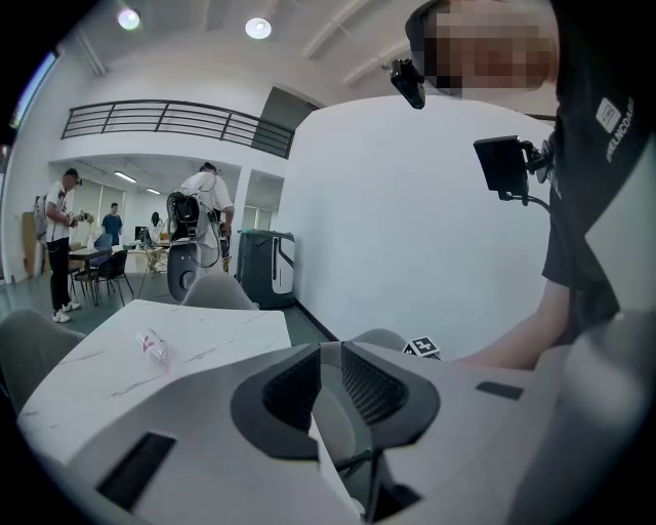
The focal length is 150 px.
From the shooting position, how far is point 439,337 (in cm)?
76.7

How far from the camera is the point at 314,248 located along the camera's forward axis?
6.249ft

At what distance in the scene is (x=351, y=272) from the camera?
139.6cm

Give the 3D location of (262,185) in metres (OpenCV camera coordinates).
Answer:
(-1.821, -2.204, 3.776)

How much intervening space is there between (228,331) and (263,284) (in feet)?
4.915

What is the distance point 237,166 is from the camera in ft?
8.252

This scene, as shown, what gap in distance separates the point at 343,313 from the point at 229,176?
4181 mm

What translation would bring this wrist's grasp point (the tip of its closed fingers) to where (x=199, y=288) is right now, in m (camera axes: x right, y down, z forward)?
(-0.727, 0.078, 0.592)

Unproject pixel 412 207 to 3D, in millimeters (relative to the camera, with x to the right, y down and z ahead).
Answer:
(569, -392, 942)

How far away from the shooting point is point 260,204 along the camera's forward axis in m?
6.596

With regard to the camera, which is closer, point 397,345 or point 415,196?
point 397,345

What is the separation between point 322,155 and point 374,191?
3.969ft

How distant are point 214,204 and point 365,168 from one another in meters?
1.339

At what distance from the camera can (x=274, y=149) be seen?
286.3 centimetres

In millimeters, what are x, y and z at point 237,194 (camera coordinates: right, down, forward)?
(-1824, -1408, 2644)

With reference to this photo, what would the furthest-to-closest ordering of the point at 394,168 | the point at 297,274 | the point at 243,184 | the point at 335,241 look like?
the point at 243,184, the point at 297,274, the point at 335,241, the point at 394,168

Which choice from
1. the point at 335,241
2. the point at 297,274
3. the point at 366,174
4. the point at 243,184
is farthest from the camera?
the point at 243,184

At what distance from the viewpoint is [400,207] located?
101.6 centimetres

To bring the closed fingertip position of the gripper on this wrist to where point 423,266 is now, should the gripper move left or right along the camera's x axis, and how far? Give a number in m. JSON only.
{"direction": "right", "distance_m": 0.590}

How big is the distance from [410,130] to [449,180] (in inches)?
22.21

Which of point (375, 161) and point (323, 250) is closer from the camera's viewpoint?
point (375, 161)

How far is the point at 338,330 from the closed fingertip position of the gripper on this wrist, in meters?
1.513

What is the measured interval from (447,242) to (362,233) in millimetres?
685

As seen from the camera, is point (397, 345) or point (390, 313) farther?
point (390, 313)

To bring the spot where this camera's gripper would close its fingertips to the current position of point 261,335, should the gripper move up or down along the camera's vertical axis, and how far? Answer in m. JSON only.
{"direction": "down", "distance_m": 0.185}

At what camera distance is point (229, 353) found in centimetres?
35.5

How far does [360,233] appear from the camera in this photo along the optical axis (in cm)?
132.1
